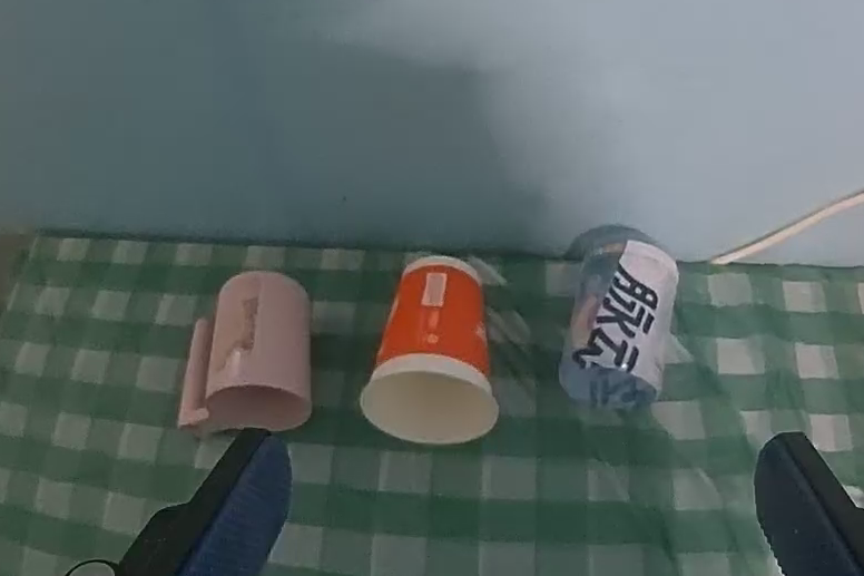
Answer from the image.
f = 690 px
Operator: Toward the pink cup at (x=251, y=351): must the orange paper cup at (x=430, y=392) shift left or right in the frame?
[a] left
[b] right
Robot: a
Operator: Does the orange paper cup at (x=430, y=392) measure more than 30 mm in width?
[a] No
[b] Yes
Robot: b
